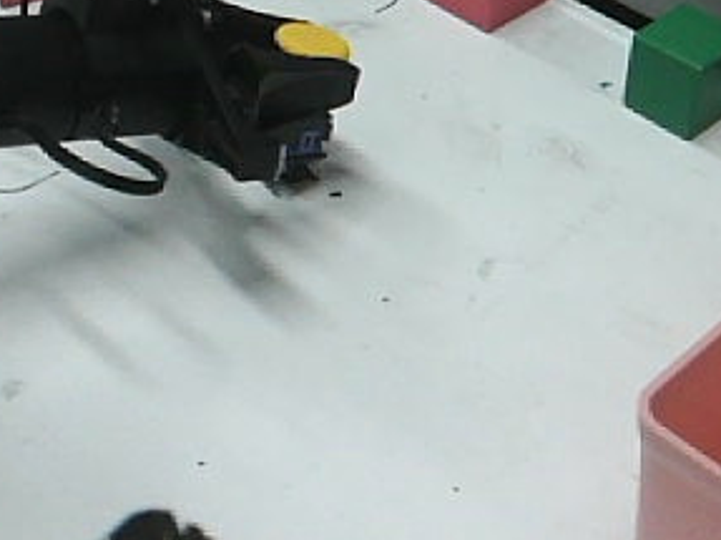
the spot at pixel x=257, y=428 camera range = 54.3 cm
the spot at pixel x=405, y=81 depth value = 72.4 cm
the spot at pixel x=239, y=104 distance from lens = 56.9 cm
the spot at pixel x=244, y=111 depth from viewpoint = 56.8 cm
